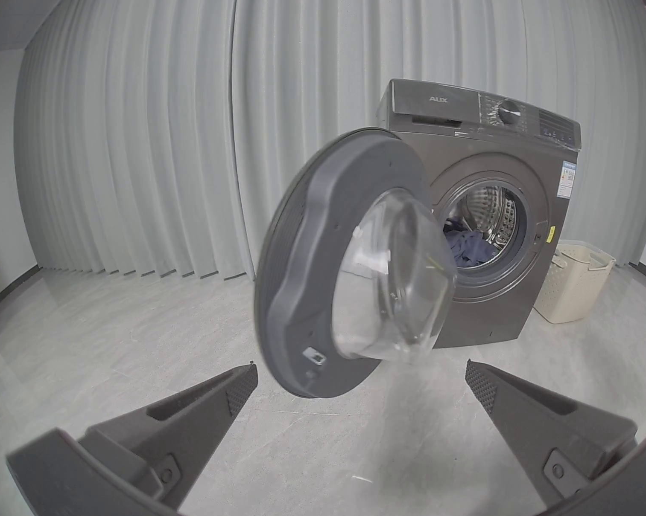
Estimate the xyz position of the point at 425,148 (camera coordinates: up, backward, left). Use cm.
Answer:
(25.6, -44.1, -23.1)

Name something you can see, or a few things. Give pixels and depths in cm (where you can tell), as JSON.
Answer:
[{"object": "machine", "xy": [484, 209], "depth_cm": 74.7}, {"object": "clothes", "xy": [471, 246], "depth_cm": 66.8}, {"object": "basket", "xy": [576, 280]}]

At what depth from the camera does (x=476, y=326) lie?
0.65m

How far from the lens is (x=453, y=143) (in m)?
0.42

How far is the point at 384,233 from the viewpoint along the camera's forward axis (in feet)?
0.83

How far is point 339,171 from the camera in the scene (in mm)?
209

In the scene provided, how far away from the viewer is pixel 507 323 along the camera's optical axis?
62.4cm

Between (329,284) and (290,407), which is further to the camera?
(290,407)

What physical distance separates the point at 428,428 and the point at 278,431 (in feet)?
1.39

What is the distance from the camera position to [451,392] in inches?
22.01

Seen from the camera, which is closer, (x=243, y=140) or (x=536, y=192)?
(x=536, y=192)

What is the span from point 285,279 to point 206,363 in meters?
0.79

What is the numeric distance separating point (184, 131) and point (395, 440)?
1.53m

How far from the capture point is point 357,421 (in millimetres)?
536

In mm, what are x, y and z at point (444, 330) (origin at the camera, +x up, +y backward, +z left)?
(-256, -671, -415)

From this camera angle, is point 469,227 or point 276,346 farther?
point 469,227

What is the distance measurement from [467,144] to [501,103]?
142 mm

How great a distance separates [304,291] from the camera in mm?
214
